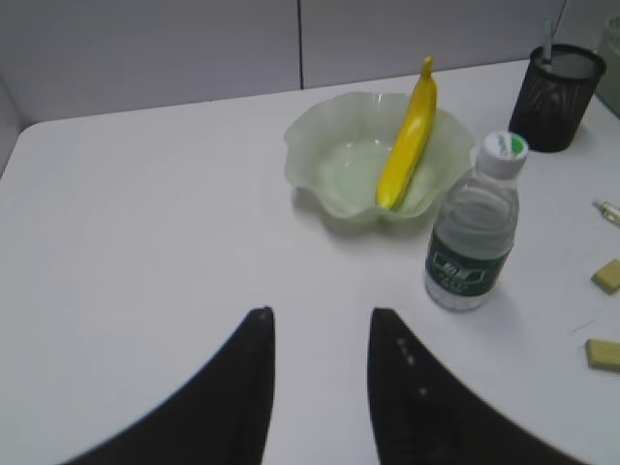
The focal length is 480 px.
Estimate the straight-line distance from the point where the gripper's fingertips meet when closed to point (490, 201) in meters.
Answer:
0.273

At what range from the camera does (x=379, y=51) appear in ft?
2.293

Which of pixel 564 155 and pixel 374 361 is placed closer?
pixel 374 361

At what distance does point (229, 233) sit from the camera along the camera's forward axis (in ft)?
1.687

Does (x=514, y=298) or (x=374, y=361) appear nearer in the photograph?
(x=374, y=361)

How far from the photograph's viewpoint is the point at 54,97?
0.651 metres

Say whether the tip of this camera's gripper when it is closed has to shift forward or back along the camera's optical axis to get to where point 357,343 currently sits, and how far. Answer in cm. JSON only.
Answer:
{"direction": "forward", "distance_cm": 30.0}

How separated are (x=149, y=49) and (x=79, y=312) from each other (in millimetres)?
358

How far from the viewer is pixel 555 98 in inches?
21.40

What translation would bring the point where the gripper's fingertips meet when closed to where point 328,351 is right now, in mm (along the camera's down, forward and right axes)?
(83, 296, 14)

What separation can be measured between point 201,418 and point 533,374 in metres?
0.396

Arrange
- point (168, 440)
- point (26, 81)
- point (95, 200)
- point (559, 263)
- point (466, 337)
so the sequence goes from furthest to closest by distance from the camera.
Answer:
point (26, 81) > point (95, 200) > point (559, 263) > point (466, 337) > point (168, 440)

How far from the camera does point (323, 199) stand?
48.4cm

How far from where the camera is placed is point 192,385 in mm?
82

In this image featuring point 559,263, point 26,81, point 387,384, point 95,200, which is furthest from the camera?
point 26,81

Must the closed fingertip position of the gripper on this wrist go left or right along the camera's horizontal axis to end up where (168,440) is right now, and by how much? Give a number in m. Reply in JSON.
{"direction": "left", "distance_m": 0.022}

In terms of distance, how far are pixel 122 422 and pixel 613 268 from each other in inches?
17.93

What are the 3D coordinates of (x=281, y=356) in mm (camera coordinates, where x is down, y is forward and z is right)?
(122, 414, -25)

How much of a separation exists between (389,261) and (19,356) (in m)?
0.349

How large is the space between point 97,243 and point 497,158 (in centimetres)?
40.4

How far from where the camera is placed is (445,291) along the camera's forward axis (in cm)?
42.4

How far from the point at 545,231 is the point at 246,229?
0.317m

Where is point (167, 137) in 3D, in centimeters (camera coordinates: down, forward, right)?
(-10.4, 63.9, -19.1)

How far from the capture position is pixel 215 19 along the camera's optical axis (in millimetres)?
622

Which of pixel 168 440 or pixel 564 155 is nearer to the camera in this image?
pixel 168 440

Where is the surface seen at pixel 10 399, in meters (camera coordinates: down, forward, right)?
(0.152, 0.395, -0.247)

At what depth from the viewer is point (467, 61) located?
741 mm
